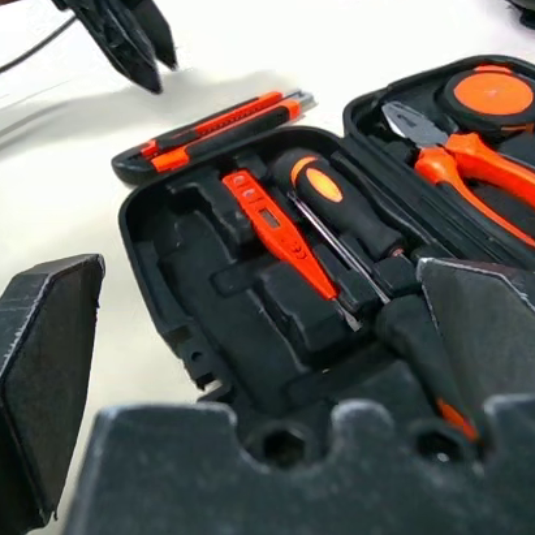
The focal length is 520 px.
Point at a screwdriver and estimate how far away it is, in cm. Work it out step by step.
Position in the image: (302, 171)
Edges: (327, 222), (354, 187)
Size in pixels = √((354 − 327)² + (222 − 187)²) = 44 px
Actual size ≈ 2.4 cm
Distance = focal length × actual size ÷ size in pixels = 520 × 2.4 ÷ 44 = 28.4 cm
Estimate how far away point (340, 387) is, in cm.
21.2
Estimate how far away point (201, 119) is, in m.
0.381
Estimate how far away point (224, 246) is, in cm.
28.1
